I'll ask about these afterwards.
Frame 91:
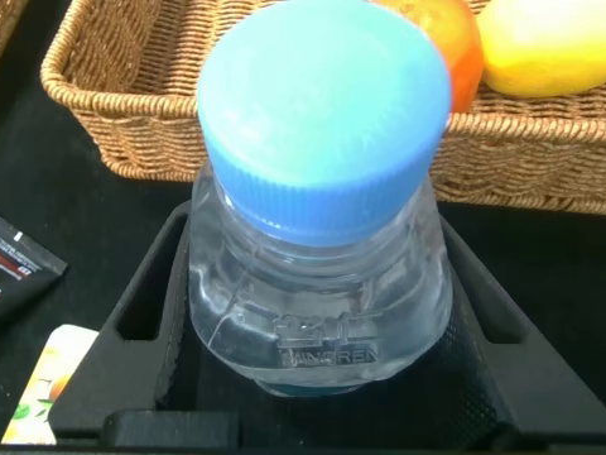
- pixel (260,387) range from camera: 7.5 inches.
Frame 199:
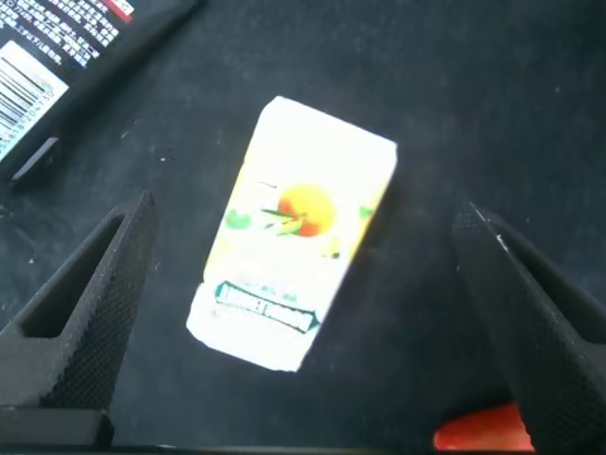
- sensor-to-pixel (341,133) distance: 4.5 inches.
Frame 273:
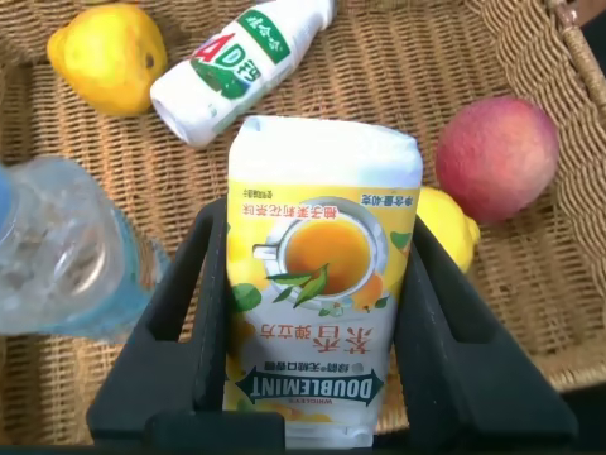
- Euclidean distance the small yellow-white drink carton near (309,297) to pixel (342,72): 10.1 inches.
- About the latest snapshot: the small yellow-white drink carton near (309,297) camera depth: 4.1 inches.
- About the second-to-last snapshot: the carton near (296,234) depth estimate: 4.8 inches.
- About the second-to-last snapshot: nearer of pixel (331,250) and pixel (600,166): Pixel (331,250).
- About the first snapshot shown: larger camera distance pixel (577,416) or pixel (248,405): Pixel (248,405).
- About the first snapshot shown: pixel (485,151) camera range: 7.4 inches.
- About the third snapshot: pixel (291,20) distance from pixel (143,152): 5.4 inches.
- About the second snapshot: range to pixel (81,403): 3.0 inches.
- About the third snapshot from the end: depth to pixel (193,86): 10.5 inches.
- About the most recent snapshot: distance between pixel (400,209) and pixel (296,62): 8.6 inches.
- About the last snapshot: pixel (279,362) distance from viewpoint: 4.4 inches.
